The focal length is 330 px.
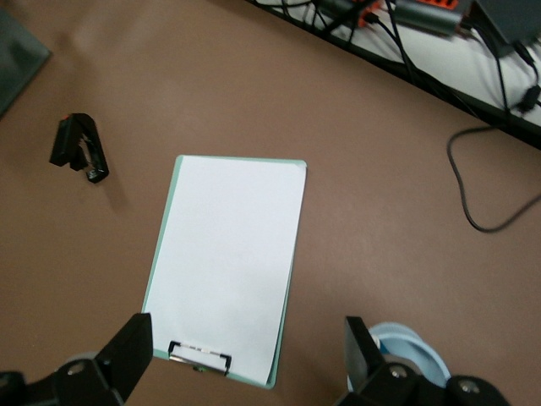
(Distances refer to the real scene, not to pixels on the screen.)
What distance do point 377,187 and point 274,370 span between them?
0.272 metres

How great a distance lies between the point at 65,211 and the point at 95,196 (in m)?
0.070

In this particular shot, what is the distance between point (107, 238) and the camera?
547 millimetres

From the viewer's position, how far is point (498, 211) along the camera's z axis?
382 millimetres

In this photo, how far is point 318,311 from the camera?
41.7cm

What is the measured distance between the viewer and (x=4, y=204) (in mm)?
646

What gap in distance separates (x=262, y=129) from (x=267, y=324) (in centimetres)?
28.4

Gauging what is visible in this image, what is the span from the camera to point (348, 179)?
44.7cm

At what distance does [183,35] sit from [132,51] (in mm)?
116

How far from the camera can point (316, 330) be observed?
412 millimetres

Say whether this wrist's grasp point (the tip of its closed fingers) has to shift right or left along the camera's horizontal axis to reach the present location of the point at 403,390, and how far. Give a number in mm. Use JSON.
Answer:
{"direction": "right", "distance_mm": 49}

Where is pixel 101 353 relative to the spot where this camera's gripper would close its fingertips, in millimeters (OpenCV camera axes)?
(-50, -7, -49)

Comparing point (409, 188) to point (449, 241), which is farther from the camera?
point (409, 188)

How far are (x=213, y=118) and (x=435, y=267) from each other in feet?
1.297

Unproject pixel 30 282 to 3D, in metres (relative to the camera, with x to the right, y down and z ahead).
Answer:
(-0.431, 0.138, 0.576)

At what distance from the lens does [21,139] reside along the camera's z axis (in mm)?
680

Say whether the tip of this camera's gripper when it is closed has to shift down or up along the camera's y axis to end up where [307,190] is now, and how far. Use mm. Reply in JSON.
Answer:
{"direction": "up", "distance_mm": 79}

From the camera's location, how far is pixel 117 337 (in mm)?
125

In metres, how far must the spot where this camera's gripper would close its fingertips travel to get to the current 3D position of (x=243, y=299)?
0.295

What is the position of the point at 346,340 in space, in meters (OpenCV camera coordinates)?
(0.032, 0.060, 0.143)

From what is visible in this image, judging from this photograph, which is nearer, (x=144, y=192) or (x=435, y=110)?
(x=435, y=110)

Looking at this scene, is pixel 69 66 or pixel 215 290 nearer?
pixel 215 290

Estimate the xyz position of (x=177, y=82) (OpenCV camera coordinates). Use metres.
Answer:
(-0.170, -0.219, 0.584)

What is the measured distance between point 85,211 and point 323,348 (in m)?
0.461

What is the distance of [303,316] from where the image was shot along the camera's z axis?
42.1 centimetres

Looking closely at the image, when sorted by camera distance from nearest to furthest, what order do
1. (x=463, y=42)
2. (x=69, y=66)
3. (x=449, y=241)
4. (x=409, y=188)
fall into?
(x=449, y=241)
(x=409, y=188)
(x=463, y=42)
(x=69, y=66)

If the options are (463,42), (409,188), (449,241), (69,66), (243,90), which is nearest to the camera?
(449,241)
